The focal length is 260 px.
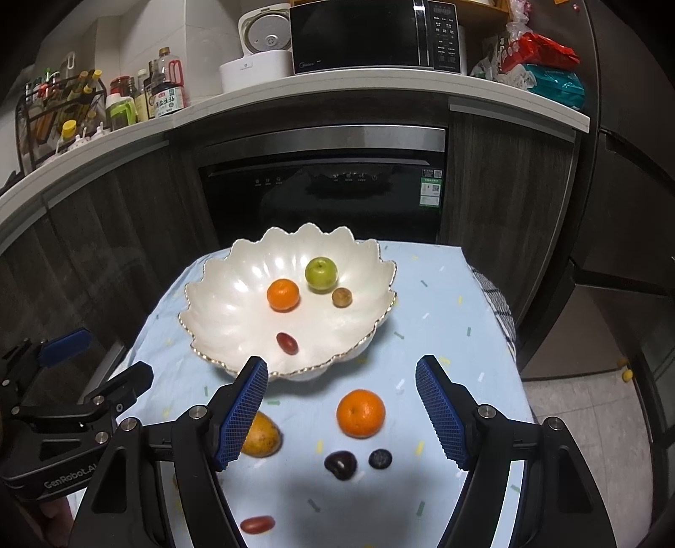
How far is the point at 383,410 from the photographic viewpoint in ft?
0.716

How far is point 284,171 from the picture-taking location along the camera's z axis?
1.718 feet

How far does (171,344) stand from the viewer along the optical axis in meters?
0.320

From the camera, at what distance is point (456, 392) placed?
0.084m

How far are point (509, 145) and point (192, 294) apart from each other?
0.630 meters

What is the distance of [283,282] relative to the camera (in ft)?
1.147

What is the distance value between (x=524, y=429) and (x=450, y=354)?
236mm

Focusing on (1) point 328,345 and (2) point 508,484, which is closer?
(2) point 508,484

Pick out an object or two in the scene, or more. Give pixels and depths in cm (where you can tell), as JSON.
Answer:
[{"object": "red grape", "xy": [257, 524]}, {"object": "mango", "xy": [262, 436], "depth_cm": 20.2}, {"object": "dark built-in oven", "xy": [324, 189], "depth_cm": 54.0}, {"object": "white scalloped bowl", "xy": [228, 303], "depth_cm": 36.5}, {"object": "microwave", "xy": [370, 36]}, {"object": "rice cooker", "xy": [262, 54]}]

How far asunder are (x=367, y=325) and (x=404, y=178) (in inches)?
13.56

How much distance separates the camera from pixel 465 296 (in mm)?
356

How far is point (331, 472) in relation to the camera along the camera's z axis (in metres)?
0.192

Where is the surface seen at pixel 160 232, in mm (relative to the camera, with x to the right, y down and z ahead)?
(-432, -137, 502)

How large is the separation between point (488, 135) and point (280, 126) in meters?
0.425

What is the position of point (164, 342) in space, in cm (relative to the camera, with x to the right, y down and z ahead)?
(-26.8, 7.9, 32.3)

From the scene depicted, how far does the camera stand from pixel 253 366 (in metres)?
0.104

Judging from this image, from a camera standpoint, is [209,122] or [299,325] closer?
[299,325]

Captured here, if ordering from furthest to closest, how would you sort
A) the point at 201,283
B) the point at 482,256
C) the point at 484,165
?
the point at 482,256 → the point at 484,165 → the point at 201,283
